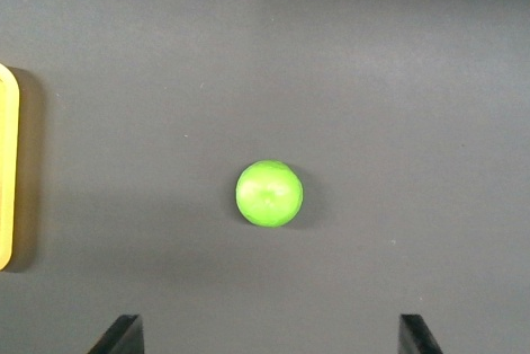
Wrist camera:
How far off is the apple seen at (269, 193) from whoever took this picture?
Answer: 18.5 in
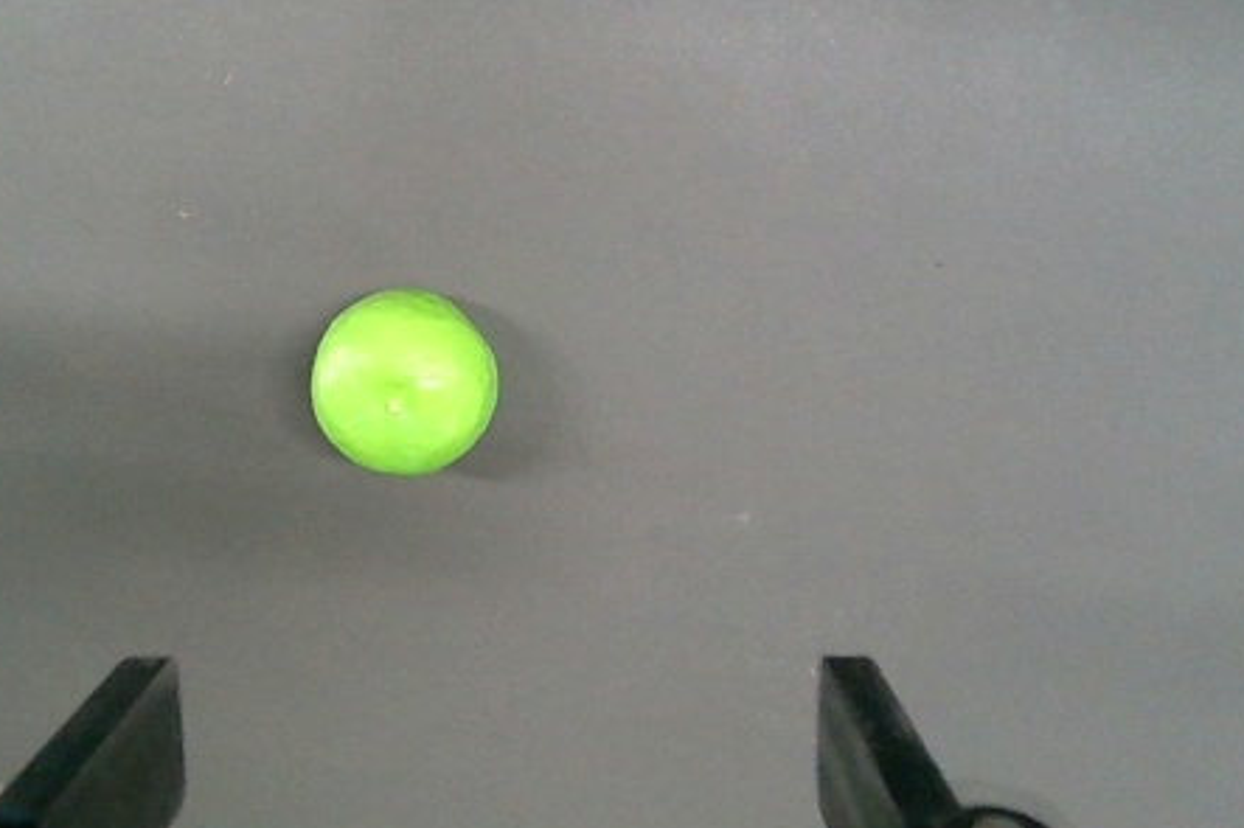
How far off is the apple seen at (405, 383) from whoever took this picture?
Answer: 16.6 in
